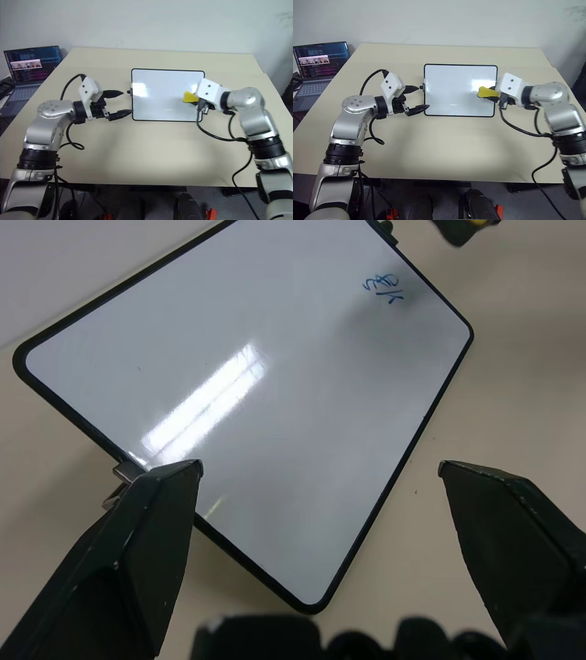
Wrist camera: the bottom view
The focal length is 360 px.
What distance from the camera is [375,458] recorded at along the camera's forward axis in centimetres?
23.6

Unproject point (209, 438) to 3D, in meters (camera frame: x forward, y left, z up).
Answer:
(0.196, 0.045, 0.002)

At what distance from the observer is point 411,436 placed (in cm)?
25.5

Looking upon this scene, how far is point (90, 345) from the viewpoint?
0.609 feet

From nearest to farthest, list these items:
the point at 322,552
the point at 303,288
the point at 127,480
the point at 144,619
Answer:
1. the point at 144,619
2. the point at 127,480
3. the point at 322,552
4. the point at 303,288

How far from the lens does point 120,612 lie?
63 mm

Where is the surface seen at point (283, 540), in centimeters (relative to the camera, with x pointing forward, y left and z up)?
(19.5, 0.5, -5.3)

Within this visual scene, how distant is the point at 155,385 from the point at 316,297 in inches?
5.28

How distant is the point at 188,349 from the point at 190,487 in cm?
13.0

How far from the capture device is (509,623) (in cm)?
7.3

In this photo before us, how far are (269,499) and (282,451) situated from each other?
2.9 centimetres

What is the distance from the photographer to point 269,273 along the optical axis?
0.249 meters

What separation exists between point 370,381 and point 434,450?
0.065m

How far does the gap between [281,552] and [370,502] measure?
0.066 metres

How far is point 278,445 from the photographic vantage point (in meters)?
0.212

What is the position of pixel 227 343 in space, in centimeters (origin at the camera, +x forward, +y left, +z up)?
(21.9, 3.9, 6.0)

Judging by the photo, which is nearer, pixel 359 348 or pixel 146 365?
pixel 146 365

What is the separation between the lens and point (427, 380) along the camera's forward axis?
0.279 metres

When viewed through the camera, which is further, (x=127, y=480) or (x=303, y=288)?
(x=303, y=288)

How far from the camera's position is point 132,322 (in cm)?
19.9

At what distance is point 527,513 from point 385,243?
30.5 centimetres

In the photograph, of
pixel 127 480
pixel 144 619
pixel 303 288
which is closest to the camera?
pixel 144 619

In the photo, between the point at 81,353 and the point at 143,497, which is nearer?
the point at 143,497
